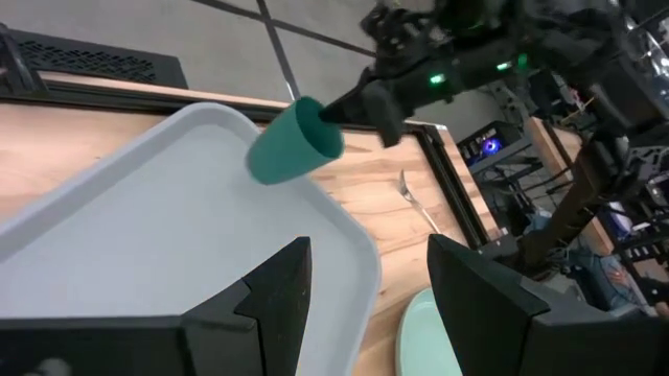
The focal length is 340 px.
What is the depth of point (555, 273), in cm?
65.1
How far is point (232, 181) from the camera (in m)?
0.44
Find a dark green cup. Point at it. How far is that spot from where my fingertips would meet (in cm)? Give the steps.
Where the fingertips would meet: pixel (369, 250), depth ≈ 11.0 cm
Dark green cup: pixel (300, 142), depth ≈ 36.6 cm
Ahead = object depth − fingertip depth = 36.6 − 11.0 = 25.6 cm
Right of the fingertips ≈ -5.0 cm
Down from the fingertips ≈ -7.2 cm
Distance = √(ahead² + right² + down²) = √(25.6² + (-5.0)² + (-7.2)²) = 27.1 cm
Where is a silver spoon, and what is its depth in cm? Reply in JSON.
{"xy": [402, 188], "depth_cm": 69.2}
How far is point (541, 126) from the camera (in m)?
1.93
